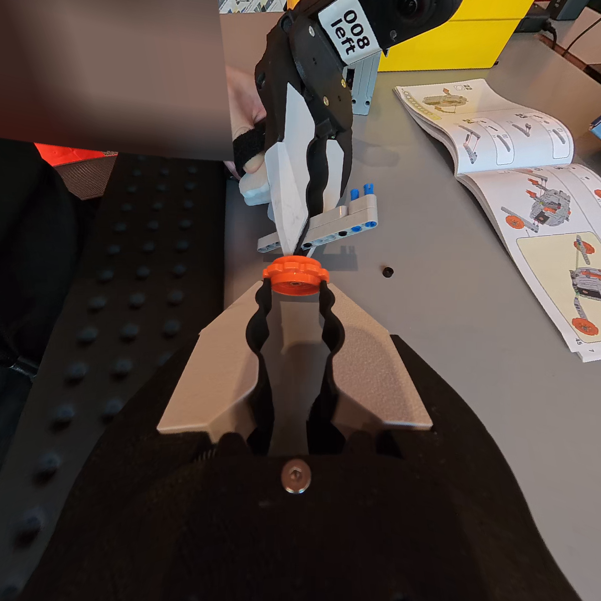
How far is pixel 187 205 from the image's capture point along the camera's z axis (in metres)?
0.202

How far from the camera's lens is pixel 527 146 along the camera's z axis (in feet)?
0.817

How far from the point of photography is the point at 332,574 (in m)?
0.039

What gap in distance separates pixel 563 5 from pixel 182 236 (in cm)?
75.4

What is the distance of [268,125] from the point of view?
145 mm

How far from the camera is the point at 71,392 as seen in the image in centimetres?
13.4

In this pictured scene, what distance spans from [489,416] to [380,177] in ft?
0.715

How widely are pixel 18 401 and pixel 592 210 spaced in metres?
0.455

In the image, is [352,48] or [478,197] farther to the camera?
[478,197]

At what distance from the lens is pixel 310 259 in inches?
5.46

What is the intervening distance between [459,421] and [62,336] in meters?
0.200

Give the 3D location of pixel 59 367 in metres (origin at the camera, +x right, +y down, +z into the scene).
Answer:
(-0.134, 0.037, 0.140)

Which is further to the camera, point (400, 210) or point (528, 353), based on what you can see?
point (400, 210)

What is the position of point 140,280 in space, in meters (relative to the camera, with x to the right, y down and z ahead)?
(-0.106, -0.013, 0.168)

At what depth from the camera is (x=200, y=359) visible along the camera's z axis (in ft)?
0.269

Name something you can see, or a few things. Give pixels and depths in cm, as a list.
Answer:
- blue pins [369, 189]: 13.5 cm
- orange toothed wheel [295, 279]: 13.5 cm
- grey table [439, 341]: 17.0 cm
- yellow bin [455, 42]: 33.1 cm
- black perforated chair [146, 260]: 17.6 cm
- open instruction booklet [520, 156]: 24.9 cm

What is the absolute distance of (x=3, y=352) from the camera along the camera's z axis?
0.137 meters
